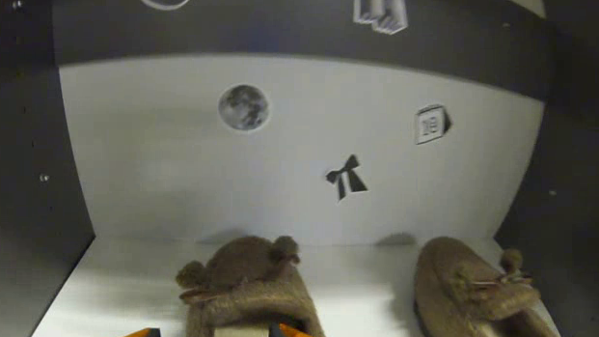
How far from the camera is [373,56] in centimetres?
23.0

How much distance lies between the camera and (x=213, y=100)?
22.6cm

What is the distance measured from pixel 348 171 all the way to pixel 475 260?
5.78 inches

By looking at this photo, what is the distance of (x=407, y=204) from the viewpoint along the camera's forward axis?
30.2 cm

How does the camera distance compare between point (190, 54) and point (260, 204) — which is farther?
point (260, 204)

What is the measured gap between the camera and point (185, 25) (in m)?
0.196

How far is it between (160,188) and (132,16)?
17.1 cm

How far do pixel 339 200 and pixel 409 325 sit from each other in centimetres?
14.8

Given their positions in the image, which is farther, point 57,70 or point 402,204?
point 402,204

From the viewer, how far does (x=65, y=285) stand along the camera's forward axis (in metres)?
0.200

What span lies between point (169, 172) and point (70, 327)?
0.581 feet

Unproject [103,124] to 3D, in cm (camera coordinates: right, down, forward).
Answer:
(-16.0, -4.6, 21.7)

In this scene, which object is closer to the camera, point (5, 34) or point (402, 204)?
point (5, 34)

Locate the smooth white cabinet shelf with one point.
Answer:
(125,290)

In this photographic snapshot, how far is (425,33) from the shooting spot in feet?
0.741

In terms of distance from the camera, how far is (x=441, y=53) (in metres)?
0.235

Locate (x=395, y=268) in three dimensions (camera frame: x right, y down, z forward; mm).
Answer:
(107, 114, 298)

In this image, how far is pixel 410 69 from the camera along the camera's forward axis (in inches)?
9.40
